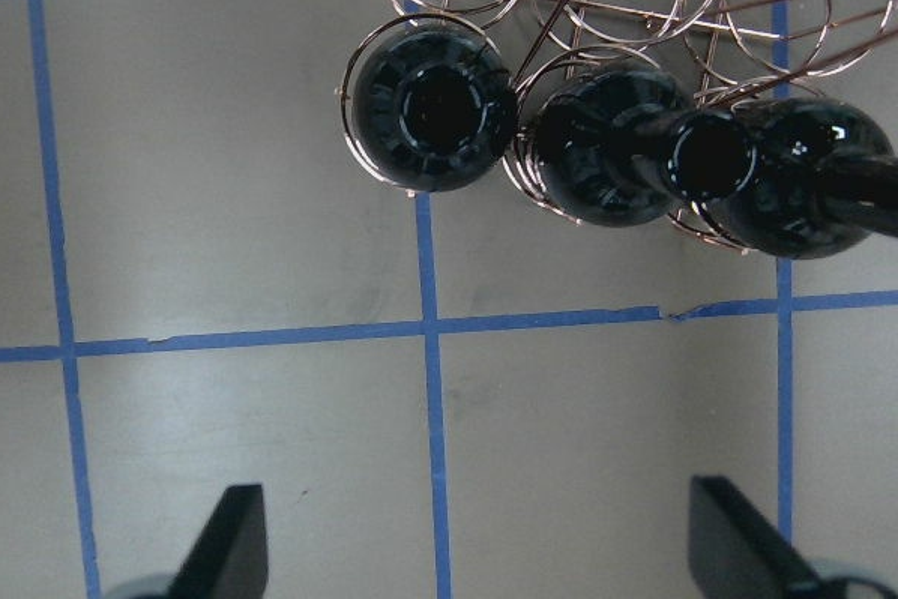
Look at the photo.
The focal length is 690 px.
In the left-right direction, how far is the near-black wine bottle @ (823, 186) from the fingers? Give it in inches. Right: 5.6 inches.
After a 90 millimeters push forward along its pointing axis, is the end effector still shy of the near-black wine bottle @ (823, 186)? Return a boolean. True
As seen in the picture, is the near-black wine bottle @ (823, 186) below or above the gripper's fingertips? Above.
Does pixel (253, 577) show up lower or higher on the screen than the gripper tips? Lower.
